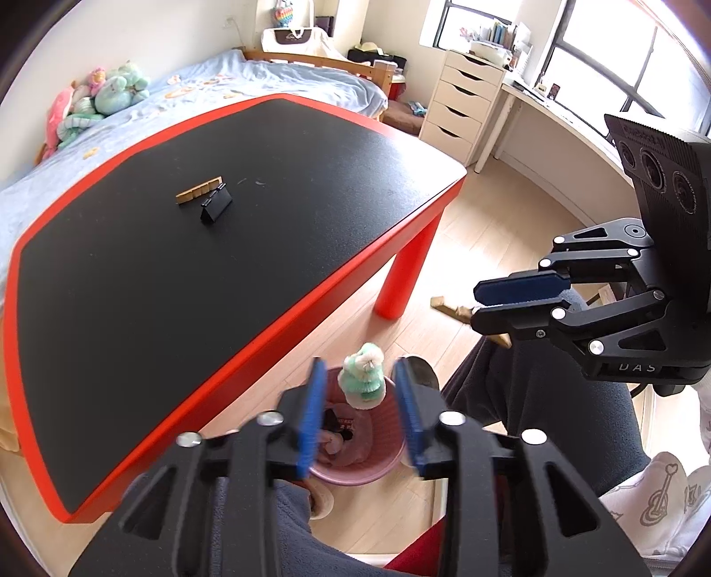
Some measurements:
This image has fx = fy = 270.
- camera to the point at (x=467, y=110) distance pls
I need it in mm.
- 1142 millimetres
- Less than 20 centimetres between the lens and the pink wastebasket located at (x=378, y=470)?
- No
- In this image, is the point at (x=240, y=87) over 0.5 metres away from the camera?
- Yes
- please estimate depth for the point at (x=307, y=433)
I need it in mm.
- 74 millimetres
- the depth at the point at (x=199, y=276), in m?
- 0.210 metres
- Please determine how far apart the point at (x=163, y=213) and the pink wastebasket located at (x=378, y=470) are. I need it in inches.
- 18.9 inches
